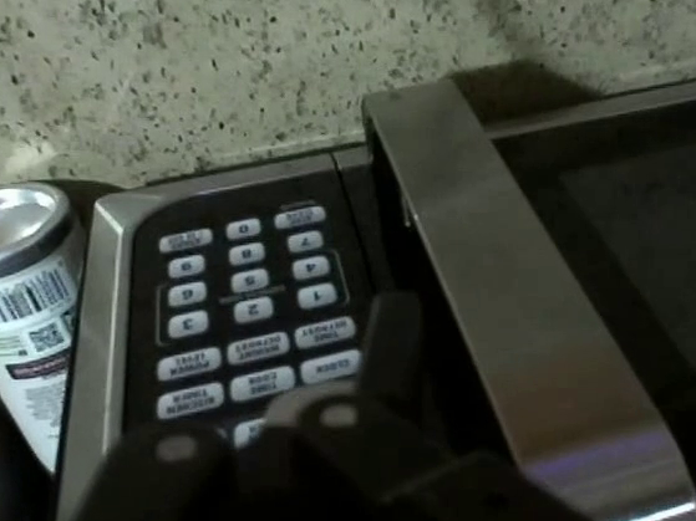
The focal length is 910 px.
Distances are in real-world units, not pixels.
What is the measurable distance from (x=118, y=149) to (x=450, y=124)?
0.157m

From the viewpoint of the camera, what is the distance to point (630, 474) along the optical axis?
16.6 centimetres

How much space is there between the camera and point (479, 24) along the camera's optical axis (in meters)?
0.370

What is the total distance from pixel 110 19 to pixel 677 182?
0.212 m

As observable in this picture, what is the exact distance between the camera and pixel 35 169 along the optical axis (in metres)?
0.378

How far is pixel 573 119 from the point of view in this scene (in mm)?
347

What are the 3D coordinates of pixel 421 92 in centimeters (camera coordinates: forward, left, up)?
(29.5, -2.4, 5.5)

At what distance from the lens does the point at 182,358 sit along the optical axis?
266 mm

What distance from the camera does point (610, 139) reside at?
32.8 cm

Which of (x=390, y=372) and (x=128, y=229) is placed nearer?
(x=390, y=372)

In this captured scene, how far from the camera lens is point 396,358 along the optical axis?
0.133 m

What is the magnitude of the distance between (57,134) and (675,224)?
234mm

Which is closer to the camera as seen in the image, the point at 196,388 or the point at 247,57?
the point at 196,388

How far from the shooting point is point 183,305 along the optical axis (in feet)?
0.939

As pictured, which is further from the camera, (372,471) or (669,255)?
(669,255)

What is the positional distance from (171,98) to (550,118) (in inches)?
5.82

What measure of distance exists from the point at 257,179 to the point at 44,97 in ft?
0.283

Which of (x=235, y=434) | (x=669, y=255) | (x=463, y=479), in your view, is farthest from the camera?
(x=669, y=255)

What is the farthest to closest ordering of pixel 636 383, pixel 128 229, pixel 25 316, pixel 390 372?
pixel 25 316, pixel 128 229, pixel 636 383, pixel 390 372

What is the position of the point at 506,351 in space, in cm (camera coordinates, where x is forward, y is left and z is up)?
(19.2, -3.4, -1.9)

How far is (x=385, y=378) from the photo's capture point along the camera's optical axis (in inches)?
5.04

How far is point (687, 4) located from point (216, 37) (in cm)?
19.9

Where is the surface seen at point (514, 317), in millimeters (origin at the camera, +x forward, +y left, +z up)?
(200, -37, -13)
